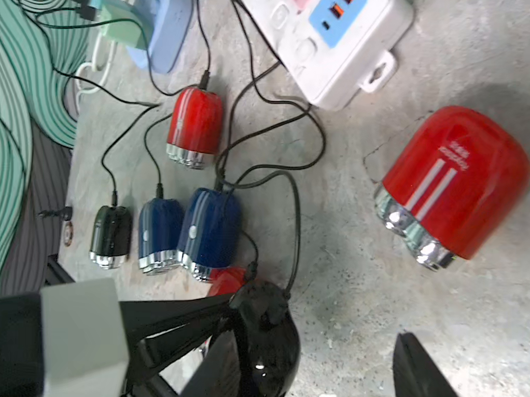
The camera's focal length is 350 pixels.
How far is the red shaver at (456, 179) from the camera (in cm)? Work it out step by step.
True size ≈ 6.6 cm
Edge pixels: (404, 241), (501, 127)
Size in pixels = √((501 − 404)² + (241 − 127)²) = 150 px
Distance = focal length × true size / size in pixels = 350 × 6.6 / 150 = 15.4 cm
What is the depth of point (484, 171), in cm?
15.5
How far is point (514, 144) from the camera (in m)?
0.16
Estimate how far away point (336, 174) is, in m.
0.24
